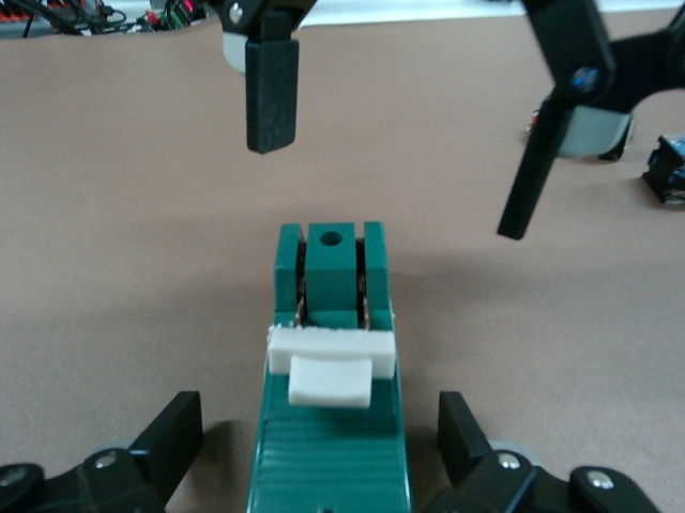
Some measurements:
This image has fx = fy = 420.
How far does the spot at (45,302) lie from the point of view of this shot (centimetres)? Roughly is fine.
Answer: approximately 20 centimetres
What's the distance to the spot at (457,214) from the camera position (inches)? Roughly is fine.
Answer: approximately 10 inches
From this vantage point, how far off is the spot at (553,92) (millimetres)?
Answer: approximately 125 millimetres
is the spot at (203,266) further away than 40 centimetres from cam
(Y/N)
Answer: N
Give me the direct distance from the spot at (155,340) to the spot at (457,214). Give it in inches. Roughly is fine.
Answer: approximately 7 inches
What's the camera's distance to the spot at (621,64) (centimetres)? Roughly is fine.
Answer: approximately 11 centimetres
